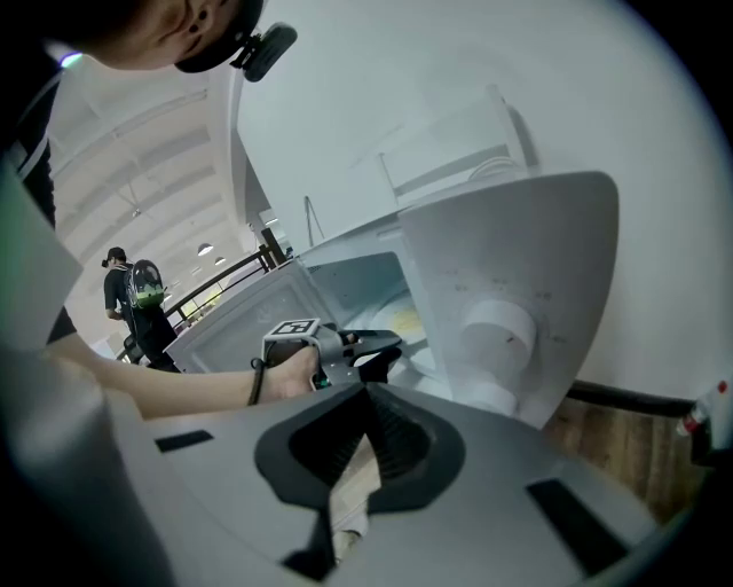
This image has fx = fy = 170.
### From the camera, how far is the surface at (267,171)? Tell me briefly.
Close to 40.0 inches.

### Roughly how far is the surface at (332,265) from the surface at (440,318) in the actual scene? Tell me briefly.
About 13.0 inches, straight-line.

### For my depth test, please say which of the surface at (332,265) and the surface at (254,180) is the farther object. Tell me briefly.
The more distant is the surface at (254,180).

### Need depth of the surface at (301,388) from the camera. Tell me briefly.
6.5 inches.

